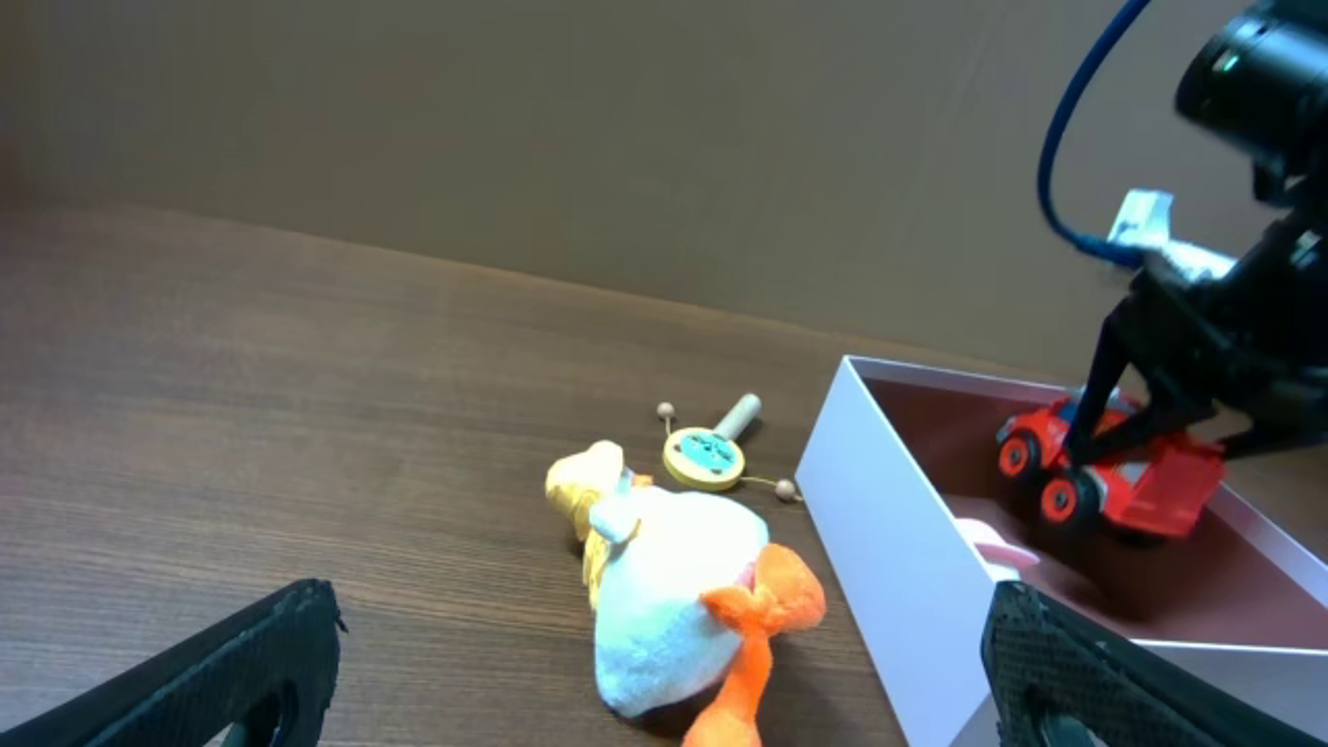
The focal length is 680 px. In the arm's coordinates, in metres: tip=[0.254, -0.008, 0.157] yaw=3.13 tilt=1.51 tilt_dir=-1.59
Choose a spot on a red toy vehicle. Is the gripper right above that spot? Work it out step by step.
Red toy vehicle: at (1150, 490)
Going straight down, the gripper lands: below the image
Error right in the image ≈ 0.270 m
Error up in the image ≈ 0.199 m
Image right, in the arm's axes = (cos(yaw), sin(yaw)) = (cos(3.13), sin(3.13)) = (-1.000, 0.012)
Image up, in the arm's axes = (-sin(yaw), cos(yaw)) = (-0.012, -1.000)
Move = error right × image right + error up × image up = 0.270 × (-1.000, 0.012) + 0.199 × (-0.012, -1.000) = (-0.272, -0.196) m
New position = tip + move = (0.254, -0.008) + (-0.272, -0.196) = (-0.018, -0.204) m
Length of the move = √((-0.272)² + (-0.196)²) = 0.335 m
Lined up (within 0.02 m)? 0.335 ≥ 0.02, so no
